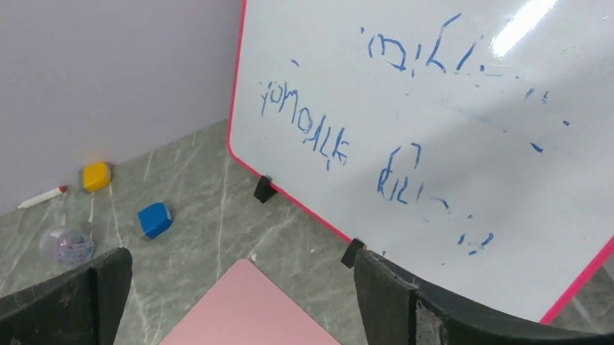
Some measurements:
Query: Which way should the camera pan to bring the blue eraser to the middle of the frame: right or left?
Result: Left
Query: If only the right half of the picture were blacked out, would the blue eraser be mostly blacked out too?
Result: No
